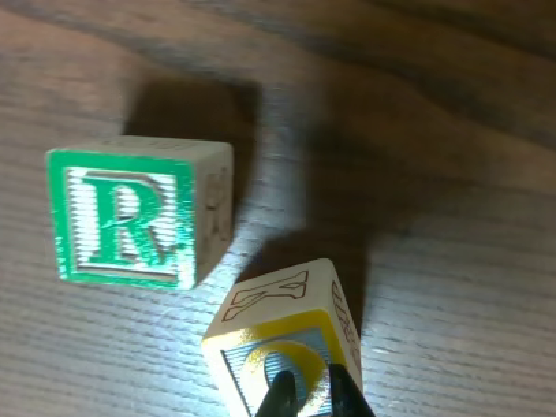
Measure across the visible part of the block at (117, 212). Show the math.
True span: about 3.8 cm
Edges: (52, 212), (230, 212)
Span in the image = 230 - 52 = 178 px
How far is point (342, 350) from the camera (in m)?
0.09
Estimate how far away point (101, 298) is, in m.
0.13
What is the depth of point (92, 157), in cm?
8.5
